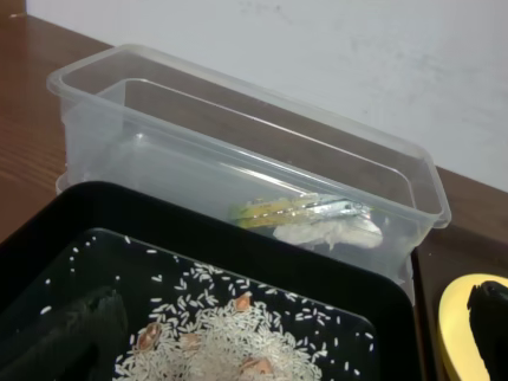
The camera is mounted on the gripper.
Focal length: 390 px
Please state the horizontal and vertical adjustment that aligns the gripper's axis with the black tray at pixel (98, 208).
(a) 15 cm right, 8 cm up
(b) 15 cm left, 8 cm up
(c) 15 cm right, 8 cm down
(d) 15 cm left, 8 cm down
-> d
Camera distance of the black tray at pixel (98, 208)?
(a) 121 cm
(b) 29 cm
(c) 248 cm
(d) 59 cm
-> b
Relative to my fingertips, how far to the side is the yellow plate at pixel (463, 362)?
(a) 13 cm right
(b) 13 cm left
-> a
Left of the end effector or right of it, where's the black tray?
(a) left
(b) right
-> a
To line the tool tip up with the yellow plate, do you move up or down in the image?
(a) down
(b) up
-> a
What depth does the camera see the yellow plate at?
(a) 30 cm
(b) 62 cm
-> a
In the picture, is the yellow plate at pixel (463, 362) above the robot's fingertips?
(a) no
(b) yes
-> a
